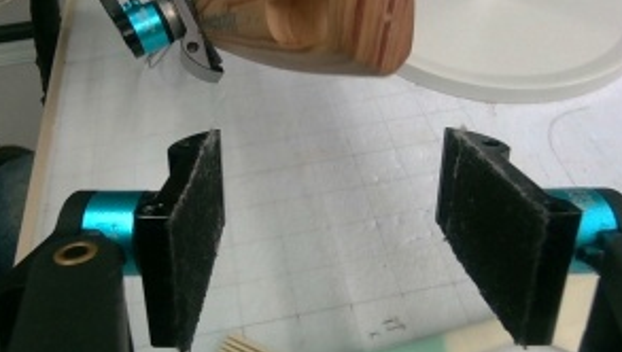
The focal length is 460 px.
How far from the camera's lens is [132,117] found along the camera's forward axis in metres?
0.27

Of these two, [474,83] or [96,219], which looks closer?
[96,219]

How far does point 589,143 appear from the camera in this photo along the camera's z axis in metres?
0.26

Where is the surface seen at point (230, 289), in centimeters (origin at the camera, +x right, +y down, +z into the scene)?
(-3.7, 5.1, 21.0)

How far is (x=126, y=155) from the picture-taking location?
0.26 metres

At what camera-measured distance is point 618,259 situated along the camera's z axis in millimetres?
66

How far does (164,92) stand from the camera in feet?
0.93

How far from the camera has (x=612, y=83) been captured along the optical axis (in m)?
0.28

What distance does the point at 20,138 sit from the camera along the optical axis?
1104 mm

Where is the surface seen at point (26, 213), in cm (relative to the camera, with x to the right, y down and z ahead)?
(-15.0, 2.0, 23.6)

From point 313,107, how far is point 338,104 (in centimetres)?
1.5

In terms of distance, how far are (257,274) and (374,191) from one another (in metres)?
0.07

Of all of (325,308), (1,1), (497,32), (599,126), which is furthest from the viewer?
(1,1)

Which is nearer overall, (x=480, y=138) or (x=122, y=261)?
(x=122, y=261)

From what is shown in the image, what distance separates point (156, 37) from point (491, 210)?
11.4 centimetres

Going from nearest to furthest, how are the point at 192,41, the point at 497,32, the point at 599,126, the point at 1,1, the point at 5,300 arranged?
the point at 5,300
the point at 192,41
the point at 599,126
the point at 497,32
the point at 1,1

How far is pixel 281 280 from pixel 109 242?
0.15 metres

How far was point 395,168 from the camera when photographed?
0.25 meters

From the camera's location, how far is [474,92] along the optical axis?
0.27 m

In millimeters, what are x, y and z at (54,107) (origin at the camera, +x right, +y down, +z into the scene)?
(-162, -43, 279)

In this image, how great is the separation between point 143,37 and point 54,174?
0.15 m

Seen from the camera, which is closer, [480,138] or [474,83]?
[480,138]

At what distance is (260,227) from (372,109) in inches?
3.90
